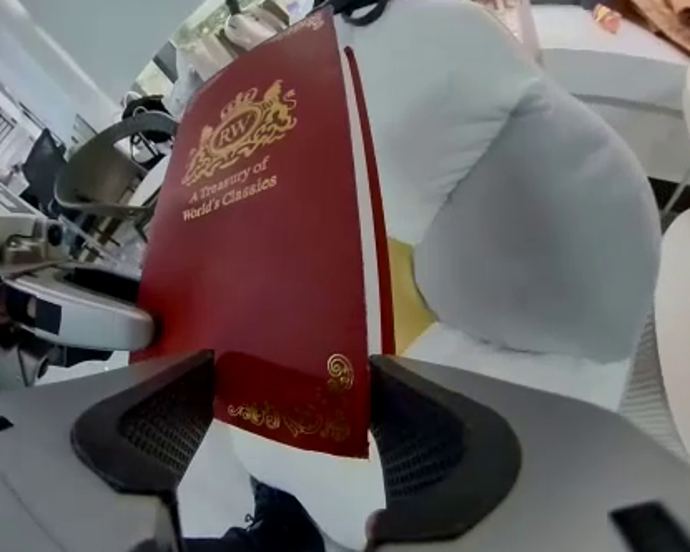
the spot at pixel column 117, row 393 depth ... 56 mm.
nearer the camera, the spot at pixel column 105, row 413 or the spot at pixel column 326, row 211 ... The spot at pixel column 105, row 413.
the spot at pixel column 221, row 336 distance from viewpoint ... 114 mm.
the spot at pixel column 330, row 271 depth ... 104 mm.
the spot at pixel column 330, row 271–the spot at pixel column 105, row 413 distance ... 90 mm.
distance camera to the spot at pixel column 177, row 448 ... 79 mm.
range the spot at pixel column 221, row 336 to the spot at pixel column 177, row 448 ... 53 mm.
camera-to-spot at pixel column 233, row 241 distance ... 117 mm.
